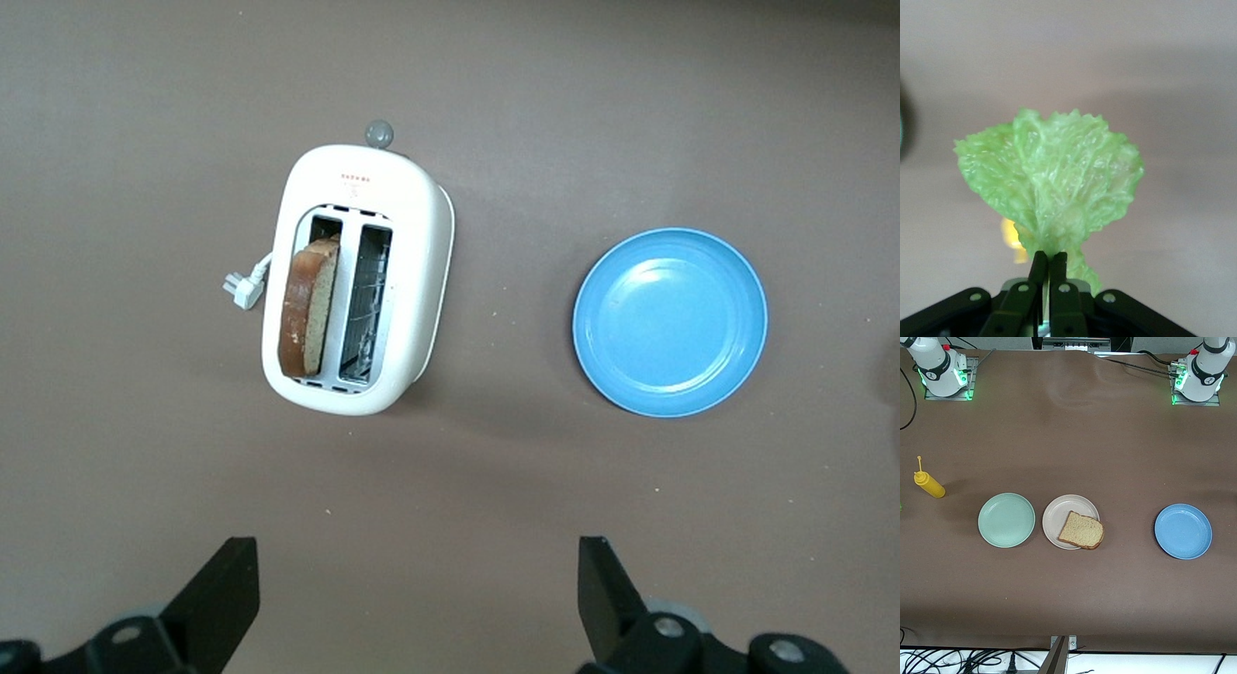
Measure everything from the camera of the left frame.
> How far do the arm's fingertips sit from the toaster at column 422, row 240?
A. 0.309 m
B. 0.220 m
A
